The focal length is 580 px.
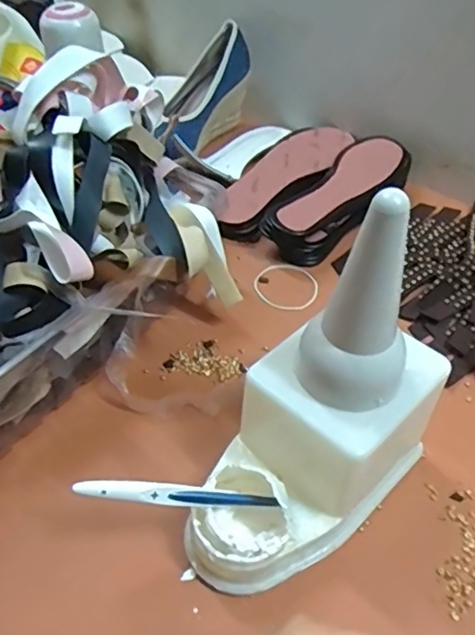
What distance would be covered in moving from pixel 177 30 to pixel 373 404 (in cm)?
68.0

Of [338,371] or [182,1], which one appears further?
[182,1]

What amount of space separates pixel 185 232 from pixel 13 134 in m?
0.15

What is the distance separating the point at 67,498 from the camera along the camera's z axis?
0.43 metres

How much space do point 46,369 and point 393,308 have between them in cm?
27.6

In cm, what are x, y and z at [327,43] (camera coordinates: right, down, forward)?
(10.9, -33.4, 73.4)

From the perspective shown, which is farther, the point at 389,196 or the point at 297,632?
the point at 389,196

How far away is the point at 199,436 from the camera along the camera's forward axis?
481 millimetres

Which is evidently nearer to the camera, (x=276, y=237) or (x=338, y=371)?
(x=338, y=371)

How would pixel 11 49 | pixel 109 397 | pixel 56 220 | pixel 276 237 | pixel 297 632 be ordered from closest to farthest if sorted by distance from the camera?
pixel 297 632 < pixel 56 220 < pixel 109 397 < pixel 276 237 < pixel 11 49

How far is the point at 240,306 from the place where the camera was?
0.59 m

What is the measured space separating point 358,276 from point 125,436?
0.25m

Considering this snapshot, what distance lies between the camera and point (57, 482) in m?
0.44

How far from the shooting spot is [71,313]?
1.409 ft

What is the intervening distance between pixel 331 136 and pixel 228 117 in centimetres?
14.3

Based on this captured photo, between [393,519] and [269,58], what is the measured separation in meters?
0.62

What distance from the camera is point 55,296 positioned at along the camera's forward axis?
425 mm

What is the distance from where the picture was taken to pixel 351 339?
0.35 metres

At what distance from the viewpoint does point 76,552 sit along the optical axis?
1.360 feet

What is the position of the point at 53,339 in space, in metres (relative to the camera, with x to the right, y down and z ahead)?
(-0.138, 0.017, 0.433)

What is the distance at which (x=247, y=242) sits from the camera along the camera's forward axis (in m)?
0.66

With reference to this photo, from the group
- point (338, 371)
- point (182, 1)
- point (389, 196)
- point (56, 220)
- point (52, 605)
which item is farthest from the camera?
point (182, 1)

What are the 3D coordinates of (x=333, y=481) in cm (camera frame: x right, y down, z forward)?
(6.2, 10.7, 37.7)
